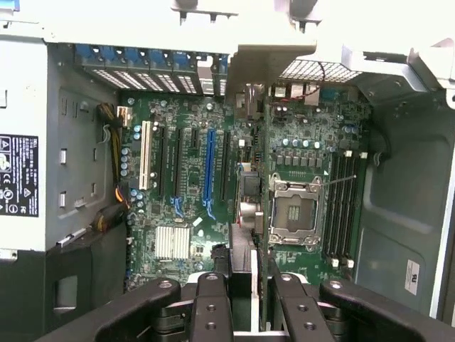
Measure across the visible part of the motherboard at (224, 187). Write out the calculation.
True span: about 30.5 cm
Opposite edges: (130, 191), (362, 182)
Span in the image = sqrt((362 - 130)^2 + (191 - 182)^2) = 232 px
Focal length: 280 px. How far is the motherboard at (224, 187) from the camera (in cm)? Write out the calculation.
Depth = focal length * true span / span in the image = 280 * 30.5 / 232 = 36.8 cm
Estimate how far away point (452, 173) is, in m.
0.223
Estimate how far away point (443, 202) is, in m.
0.230
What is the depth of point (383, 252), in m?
0.322
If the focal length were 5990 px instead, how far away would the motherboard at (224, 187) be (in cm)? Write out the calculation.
Depth = focal length * true span / span in the image = 5990 * 30.5 / 232 = 787.5 cm
